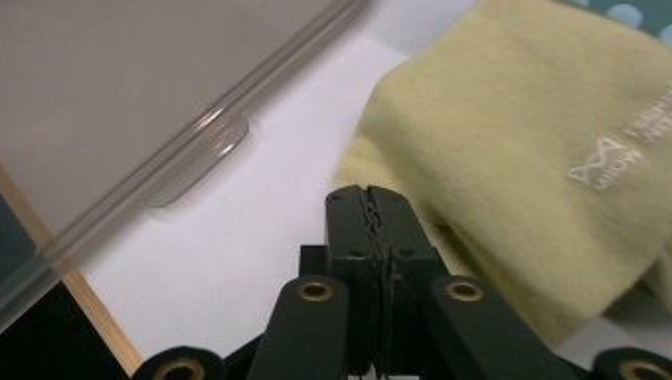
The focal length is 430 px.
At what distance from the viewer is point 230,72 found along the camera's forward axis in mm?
165

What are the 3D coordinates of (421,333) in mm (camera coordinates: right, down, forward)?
(15, 25, 75)

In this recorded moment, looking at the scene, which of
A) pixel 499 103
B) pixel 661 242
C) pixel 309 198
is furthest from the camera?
pixel 309 198

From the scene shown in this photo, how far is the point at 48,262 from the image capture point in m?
0.130

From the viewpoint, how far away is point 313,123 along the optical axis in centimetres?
14.7

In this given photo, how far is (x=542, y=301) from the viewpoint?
94 millimetres

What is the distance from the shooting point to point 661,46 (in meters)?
0.098

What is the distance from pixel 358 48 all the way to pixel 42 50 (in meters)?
0.143

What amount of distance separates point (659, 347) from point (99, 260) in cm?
15.0

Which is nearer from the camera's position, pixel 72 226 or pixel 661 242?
pixel 661 242

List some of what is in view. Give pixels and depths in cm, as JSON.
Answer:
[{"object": "yellow sock", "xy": [540, 155], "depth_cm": 10.2}]

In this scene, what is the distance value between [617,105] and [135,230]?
13.5 cm

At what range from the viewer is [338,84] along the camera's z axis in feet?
0.509

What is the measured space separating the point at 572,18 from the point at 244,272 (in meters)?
0.109

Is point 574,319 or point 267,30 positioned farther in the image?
point 267,30

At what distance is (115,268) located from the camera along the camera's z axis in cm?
12.7

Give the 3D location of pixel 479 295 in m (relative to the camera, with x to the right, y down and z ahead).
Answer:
(0.023, 0.017, 0.069)

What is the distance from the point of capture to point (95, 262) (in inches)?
5.08
